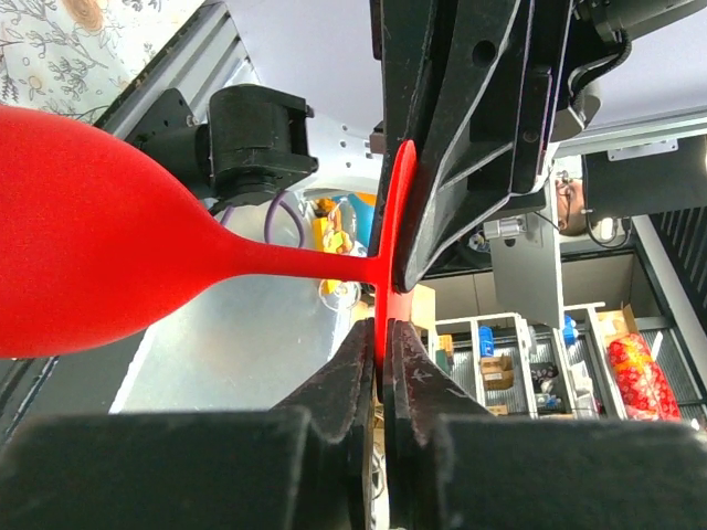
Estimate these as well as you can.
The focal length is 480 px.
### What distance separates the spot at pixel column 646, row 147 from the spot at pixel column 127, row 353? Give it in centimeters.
about 87.3 cm

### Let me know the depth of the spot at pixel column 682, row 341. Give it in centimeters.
about 369.2 cm

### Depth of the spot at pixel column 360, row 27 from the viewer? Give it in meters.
about 0.638 m

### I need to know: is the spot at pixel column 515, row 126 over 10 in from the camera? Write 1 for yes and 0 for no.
0

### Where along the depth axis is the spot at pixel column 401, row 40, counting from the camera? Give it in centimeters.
about 15.9 cm

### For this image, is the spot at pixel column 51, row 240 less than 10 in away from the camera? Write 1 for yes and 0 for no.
1

